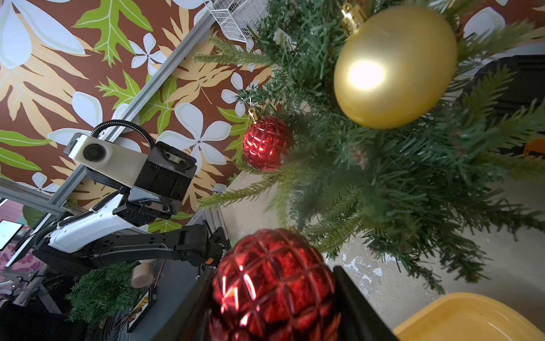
lens-to-point column 191, row 13 distance (metres): 0.558
lens-to-point column 383, row 267 distance (metres): 0.340
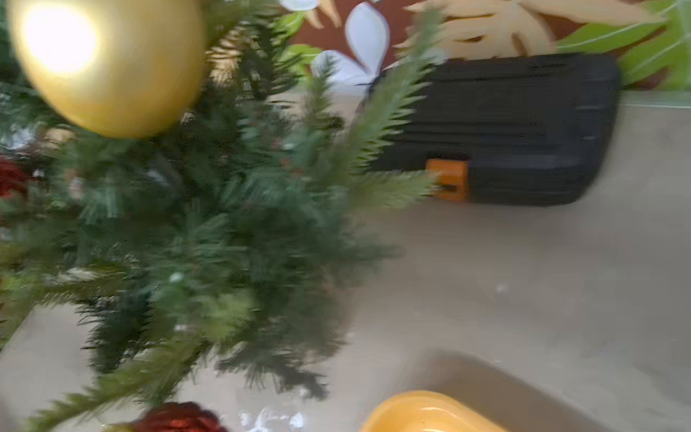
lens-to-point column 20, row 1 distance (metres): 0.095
lens-to-point column 534, row 2 distance (metres): 0.450
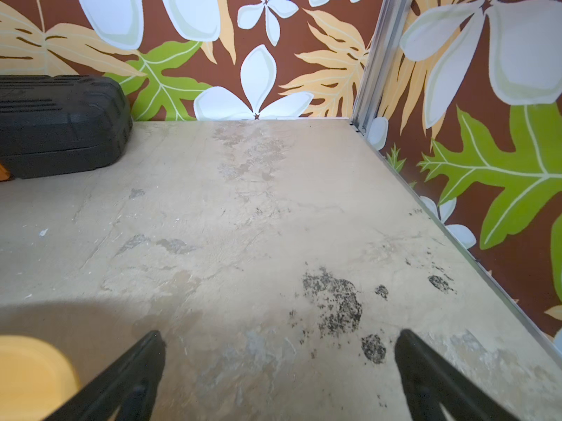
lens-to-point column 389, row 33 distance (metres): 0.408
lens-to-point column 210, row 250 distance (metres): 0.225
